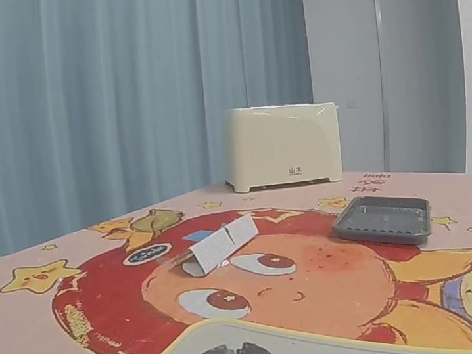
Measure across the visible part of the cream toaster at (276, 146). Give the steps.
Physical size ≈ 23.0 cm
Edges: (226, 151), (339, 142)
Apparent size = √((339 - 226)² + (151 - 142)²) = 113 px
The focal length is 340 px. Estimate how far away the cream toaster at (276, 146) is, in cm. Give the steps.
Distance from the camera = focal length · physical size / apparent size = 340 · 23.0 / 113 = 69.2 cm
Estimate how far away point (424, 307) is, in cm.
21.5
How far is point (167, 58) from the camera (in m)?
1.363
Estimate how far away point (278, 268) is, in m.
0.308
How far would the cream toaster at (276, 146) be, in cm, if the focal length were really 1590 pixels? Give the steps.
Distance from the camera = focal length · physical size / apparent size = 1590 · 23.0 / 113 = 323.6 cm
